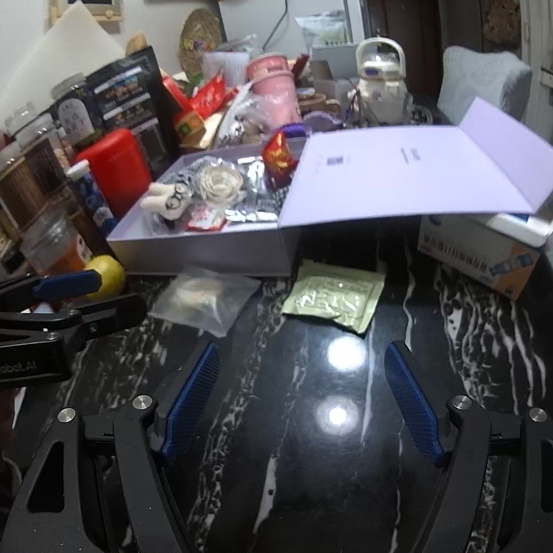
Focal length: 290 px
<question>the green sachet, width</question>
<answer>3.1 inches</answer>
<question>How much distance separates the camera from the green sachet?</question>
<answer>9.5 inches</answer>
